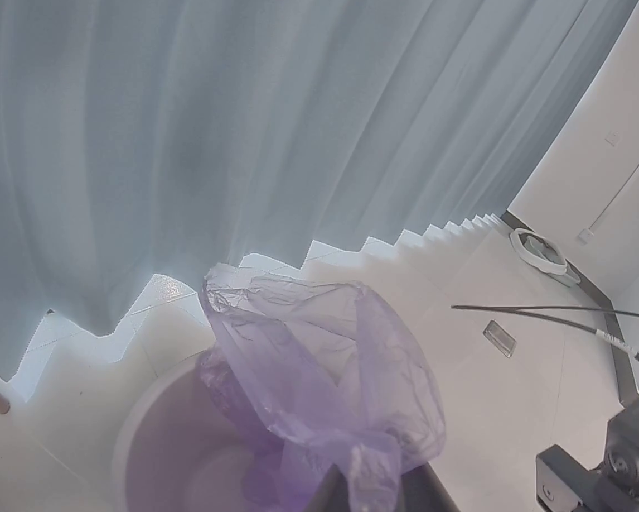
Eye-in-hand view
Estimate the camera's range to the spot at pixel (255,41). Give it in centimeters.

around 29.5 centimeters

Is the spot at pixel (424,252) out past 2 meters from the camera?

no

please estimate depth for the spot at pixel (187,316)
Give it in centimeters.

around 53.4 centimeters

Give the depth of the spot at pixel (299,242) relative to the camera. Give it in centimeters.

around 65.4 centimeters

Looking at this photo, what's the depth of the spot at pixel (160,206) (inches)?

around 17.4 inches

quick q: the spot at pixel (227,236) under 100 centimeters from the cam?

yes

